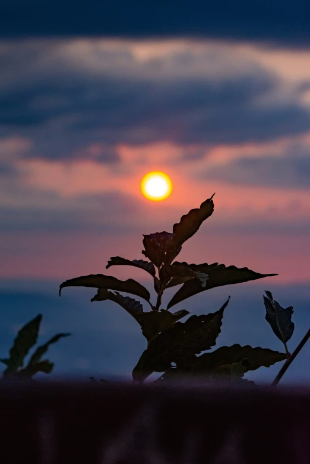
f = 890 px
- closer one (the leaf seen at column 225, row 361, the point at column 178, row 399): the point at column 178, row 399
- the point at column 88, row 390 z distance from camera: 62.6 centimeters
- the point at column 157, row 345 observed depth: 111.4 centimeters
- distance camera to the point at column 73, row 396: 62.3 centimeters
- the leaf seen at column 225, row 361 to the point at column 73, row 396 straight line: 50.7 centimeters
